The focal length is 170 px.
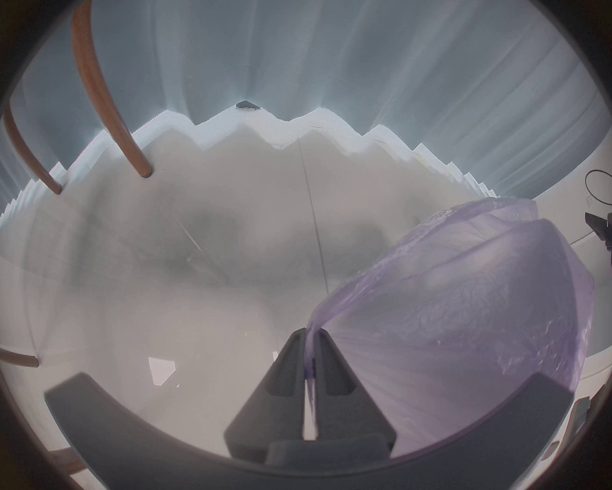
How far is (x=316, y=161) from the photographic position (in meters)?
0.319

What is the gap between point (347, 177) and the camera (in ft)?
1.061

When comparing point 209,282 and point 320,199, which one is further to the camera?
point 320,199

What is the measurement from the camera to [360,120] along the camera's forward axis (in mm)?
325

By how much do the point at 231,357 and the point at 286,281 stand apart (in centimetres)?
12.4

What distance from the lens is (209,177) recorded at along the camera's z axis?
0.807 ft

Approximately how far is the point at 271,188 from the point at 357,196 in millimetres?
168

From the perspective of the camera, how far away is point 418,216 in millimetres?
347

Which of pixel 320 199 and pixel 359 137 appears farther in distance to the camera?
pixel 359 137

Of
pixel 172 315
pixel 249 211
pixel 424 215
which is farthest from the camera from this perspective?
pixel 424 215

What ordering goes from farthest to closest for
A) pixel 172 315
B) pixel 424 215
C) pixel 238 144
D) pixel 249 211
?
pixel 424 215
pixel 238 144
pixel 249 211
pixel 172 315

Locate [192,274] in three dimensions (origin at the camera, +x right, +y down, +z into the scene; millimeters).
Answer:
(-153, 39, 194)

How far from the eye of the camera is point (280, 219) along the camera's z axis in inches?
9.95

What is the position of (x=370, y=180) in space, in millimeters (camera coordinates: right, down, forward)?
(143, -144, 340)

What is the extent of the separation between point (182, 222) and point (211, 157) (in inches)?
5.46

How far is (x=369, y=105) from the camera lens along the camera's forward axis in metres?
0.287

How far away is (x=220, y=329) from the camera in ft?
0.594

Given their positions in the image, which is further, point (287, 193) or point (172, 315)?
point (287, 193)

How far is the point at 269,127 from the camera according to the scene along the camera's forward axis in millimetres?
325

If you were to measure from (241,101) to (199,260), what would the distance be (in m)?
0.358

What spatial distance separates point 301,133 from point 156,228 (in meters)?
0.354

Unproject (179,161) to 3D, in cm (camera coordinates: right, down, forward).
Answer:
(-23.8, -15.7, 24.1)

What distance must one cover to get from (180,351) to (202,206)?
0.209 metres
